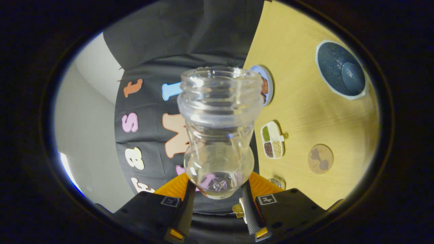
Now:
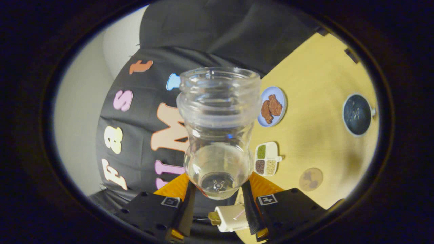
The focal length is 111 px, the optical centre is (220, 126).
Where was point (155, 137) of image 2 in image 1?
[168, 145]
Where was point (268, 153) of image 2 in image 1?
[271, 134]
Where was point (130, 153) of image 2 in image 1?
[152, 166]
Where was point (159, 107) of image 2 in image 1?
[163, 118]
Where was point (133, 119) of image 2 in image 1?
[144, 136]
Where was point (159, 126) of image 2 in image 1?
[169, 135]
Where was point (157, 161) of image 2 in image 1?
[177, 166]
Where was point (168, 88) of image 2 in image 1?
[165, 98]
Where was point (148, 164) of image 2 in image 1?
[170, 171]
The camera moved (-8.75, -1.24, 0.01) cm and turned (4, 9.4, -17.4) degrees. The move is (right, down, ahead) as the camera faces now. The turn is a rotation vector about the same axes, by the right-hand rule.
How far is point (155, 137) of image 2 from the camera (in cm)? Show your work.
Match in image 1: (168, 145)
Lens distortion: too large to triangulate
Depth ≈ 66.1 cm
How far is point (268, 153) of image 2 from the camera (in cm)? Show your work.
Match in image 1: (271, 134)
Lens distortion: too large to triangulate
Depth ≈ 40.6 cm
